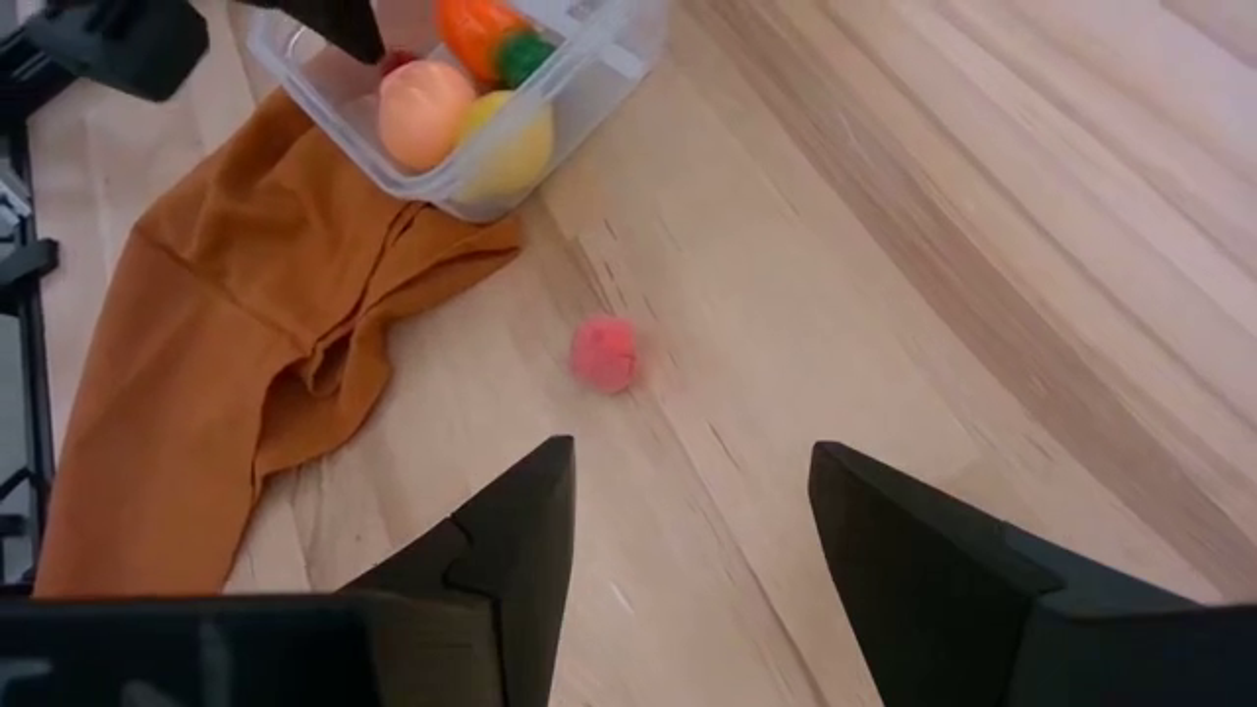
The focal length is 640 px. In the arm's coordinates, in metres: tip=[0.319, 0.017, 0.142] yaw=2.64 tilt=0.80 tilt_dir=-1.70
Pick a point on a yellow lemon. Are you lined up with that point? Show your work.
Yellow lemon: pixel (507, 169)
Going straight down, the gripper lands at: (788, 545)
Gap right in the image ≈ -0.105 m
Gap up in the image ≈ 0.164 m
Image right, in the arm's axes = (cos(yaw), sin(yaw)) = (cos(2.64), sin(2.64)) = (-0.877, 0.481)
Image up, in the arm's axes = (-sin(yaw), cos(yaw)) = (-0.481, -0.877)
Move = gap right × image right + gap up × image up = -0.105 × (-0.877, 0.481) + 0.164 × (-0.481, -0.877) = (0.013, -0.194) m
Target = tip + move = (0.319, 0.017) + (0.013, -0.194) = (0.332, -0.177) m
Distance to move = √(0.013² + (-0.194)²) = 0.194 m
Lined up (within 0.02 m)? 0.194 ≥ 0.02, so no
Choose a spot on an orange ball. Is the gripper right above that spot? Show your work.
Orange ball: pixel (425, 89)
Going straight down, the gripper lands at: (788, 545)
Gap right in the image ≈ -0.144 m
Gap up in the image ≈ 0.208 m
Image right, in the arm's axes = (cos(yaw), sin(yaw)) = (cos(2.64), sin(2.64)) = (-0.877, 0.481)
Image up, in the arm's axes = (-sin(yaw), cos(yaw)) = (-0.481, -0.877)
Move = gap right × image right + gap up × image up = -0.144 × (-0.877, 0.481) + 0.208 × (-0.481, -0.877) = (0.026, -0.252) m
Target = tip + move = (0.319, 0.017) + (0.026, -0.252) = (0.345, -0.235) m
Distance to move = √(0.026² + (-0.252)²) = 0.253 m
Lined up (within 0.02 m)? 0.253 ≥ 0.02, so no
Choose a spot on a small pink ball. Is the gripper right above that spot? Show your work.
Small pink ball: pixel (603, 342)
Going straight down, the gripper lands at: (788, 545)
Gap right in the image ≈ -0.063 m
Gap up in the image ≈ 0.079 m
Image right, in the arm's axes = (cos(yaw), sin(yaw)) = (cos(2.64), sin(2.64)) = (-0.877, 0.481)
Image up, in the arm's axes = (-sin(yaw), cos(yaw)) = (-0.481, -0.877)
Move = gap right × image right + gap up × image up = -0.063 × (-0.877, 0.481) + 0.079 × (-0.481, -0.877) = (0.017, -0.100) m
Target = tip + move = (0.319, 0.017) + (0.017, -0.100) = (0.336, -0.083) m
Distance to move = √(0.017² + (-0.100)²) = 0.101 m
Lined up (within 0.02 m)? 0.101 ≥ 0.02, so no
